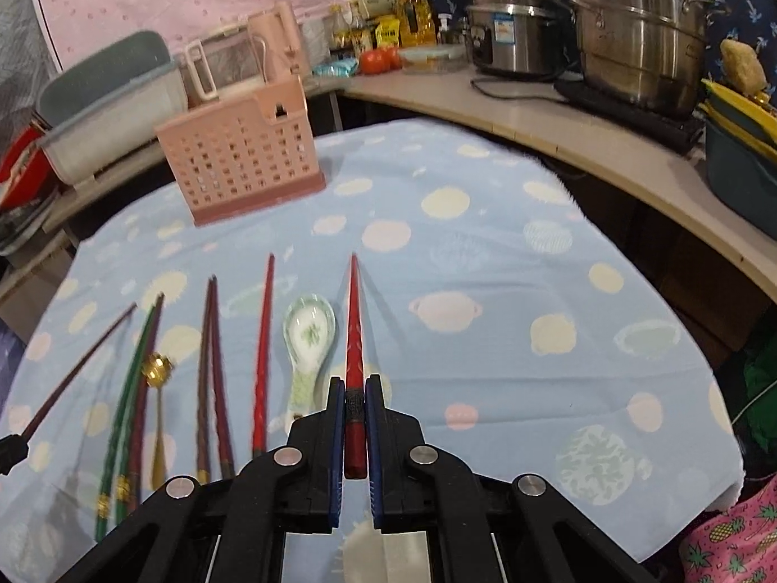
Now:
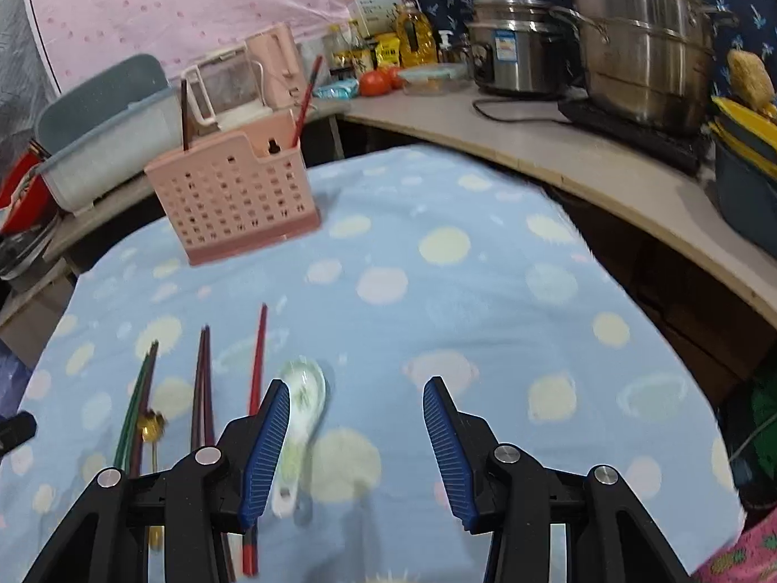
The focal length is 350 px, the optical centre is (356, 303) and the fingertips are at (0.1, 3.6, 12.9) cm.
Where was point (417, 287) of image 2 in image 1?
[420, 237]
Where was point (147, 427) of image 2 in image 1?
[153, 372]
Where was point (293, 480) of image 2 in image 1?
[305, 406]
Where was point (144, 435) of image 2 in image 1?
[149, 380]
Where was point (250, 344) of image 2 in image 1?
[258, 290]
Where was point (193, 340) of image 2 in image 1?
[200, 290]
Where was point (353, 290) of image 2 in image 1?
[358, 240]
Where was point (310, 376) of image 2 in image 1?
[319, 312]
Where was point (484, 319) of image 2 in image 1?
[485, 265]
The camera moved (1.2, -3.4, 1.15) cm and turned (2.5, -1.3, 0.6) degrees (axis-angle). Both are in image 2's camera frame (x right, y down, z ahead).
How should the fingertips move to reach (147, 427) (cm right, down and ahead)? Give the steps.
Same point in image 1: (153, 372)
Lens distortion: too large to triangulate
Estimated depth ≈ 23.6 cm
Right of the camera ≈ -17.2 cm
Down from the camera ≈ 10.2 cm
From the fingertips = (right, down, depth) − fingertips = (-17.2, 10.2, 23.6) − (0.1, 3.6, 12.9) = (-17.3, 6.6, 10.7) cm
Is that point where the fingertips would close? no
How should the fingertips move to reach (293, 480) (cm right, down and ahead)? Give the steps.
Same point in image 1: (305, 406)
Lens distortion: too large to triangulate
Estimated depth ≈ 19.4 cm
Right of the camera ≈ -3.9 cm
Down from the camera ≈ 11.0 cm
From the fingertips = (right, down, depth) − fingertips = (-3.9, 11.0, 19.4) − (0.1, 3.6, 12.9) = (-4.0, 7.4, 6.5) cm
Is that point where the fingertips would close? no
